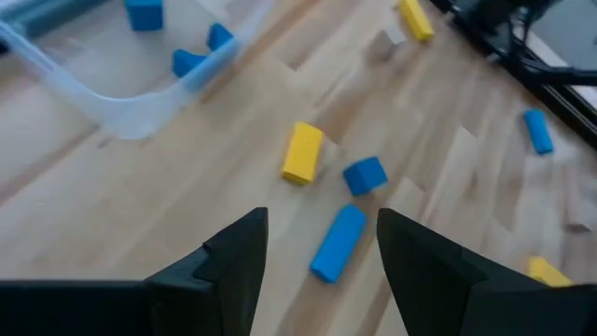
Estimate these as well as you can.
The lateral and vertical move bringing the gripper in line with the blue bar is 25 mm right and 106 mm down.
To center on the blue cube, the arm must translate right.
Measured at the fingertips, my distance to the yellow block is 200 mm.
